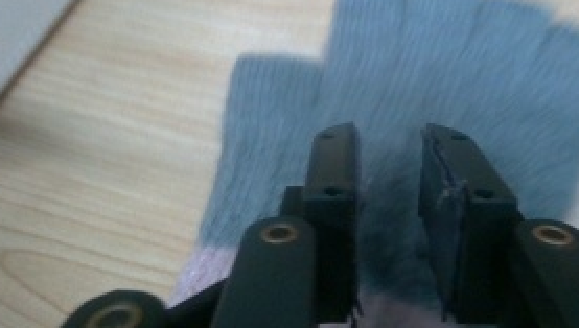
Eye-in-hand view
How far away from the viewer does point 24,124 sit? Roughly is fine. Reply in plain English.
0.17m from the camera.

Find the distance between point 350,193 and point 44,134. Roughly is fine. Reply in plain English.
Roughly 0.13m.

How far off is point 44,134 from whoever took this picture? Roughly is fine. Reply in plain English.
Looks like 0.17m.

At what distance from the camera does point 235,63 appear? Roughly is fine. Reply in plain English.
That's 0.16m.

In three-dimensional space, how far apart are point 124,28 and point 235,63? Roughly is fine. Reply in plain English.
The distance is about 0.05m.

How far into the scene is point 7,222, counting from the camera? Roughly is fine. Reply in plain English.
0.15m.

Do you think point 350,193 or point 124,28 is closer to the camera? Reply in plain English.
Point 350,193 is in front.

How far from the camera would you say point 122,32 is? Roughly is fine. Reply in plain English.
0.18m.

